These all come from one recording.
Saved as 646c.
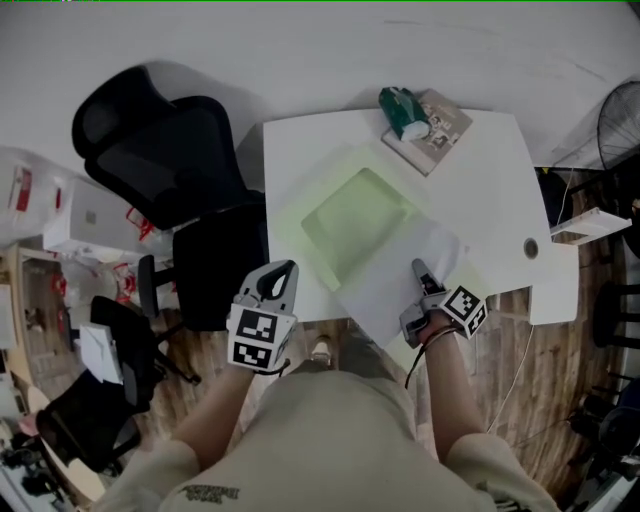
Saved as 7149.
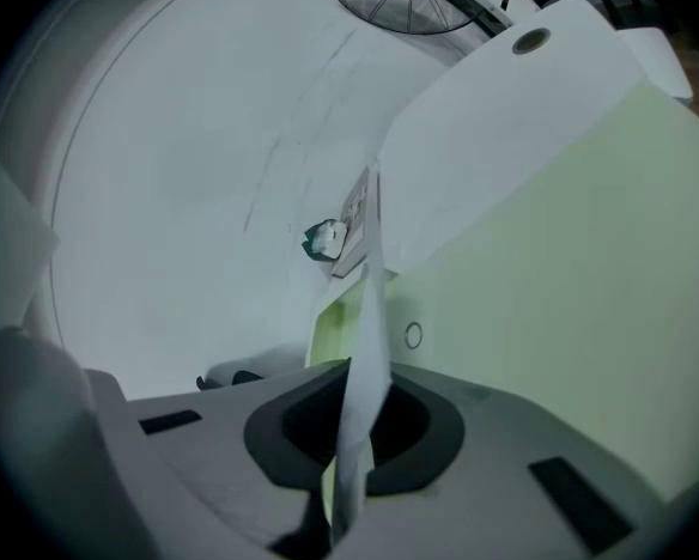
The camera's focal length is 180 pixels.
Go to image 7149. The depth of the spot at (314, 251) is 40.9 cm.
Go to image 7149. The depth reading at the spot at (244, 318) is 59.8 cm.
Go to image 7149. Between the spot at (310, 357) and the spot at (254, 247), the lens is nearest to the spot at (310, 357).
